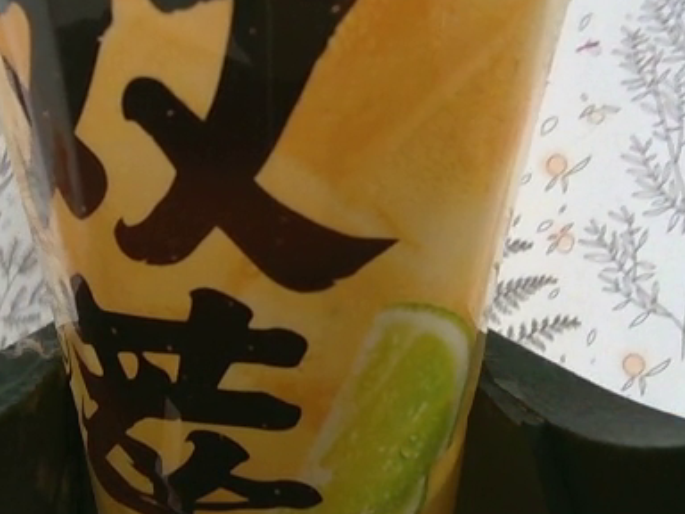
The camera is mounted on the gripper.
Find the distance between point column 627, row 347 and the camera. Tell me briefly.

Close to 30.8 cm.

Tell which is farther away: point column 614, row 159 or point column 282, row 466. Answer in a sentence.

Point column 614, row 159 is further.

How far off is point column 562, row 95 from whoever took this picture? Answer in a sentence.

I'd say 31.4 cm.

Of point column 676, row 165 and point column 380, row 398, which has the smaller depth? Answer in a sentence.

That would be point column 380, row 398.

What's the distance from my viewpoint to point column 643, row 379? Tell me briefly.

Estimated at 30.7 cm.

